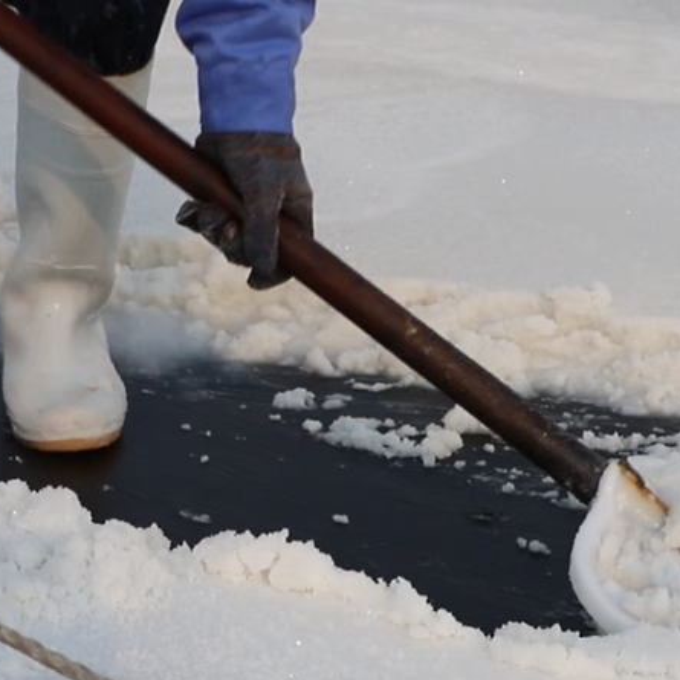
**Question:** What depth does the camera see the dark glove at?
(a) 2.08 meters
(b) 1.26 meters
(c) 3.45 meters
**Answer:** (a)

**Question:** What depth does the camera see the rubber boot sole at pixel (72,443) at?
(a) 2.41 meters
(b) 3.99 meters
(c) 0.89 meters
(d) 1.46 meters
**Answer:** (a)

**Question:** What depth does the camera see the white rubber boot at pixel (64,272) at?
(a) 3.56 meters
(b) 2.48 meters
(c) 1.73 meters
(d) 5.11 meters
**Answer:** (b)

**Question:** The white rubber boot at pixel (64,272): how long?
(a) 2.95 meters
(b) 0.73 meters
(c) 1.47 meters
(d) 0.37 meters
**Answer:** (d)

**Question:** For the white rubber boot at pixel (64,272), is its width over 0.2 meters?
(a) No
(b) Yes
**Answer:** (a)

